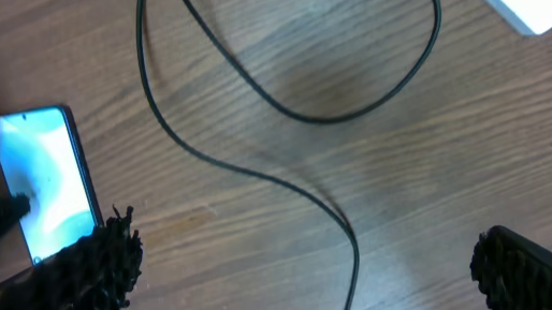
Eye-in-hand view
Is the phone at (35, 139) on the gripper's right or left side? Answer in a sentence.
From the hand's current position, the phone is to the left.
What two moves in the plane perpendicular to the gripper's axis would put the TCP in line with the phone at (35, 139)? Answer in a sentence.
Aligning the claw with the phone at (35, 139) in the end effector's frame takes 25.6 cm to the left and 7.9 cm down.
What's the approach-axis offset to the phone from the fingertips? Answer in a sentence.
Along the gripper's pointing direction, the phone lies ahead of the fingertips by 20.3 cm.
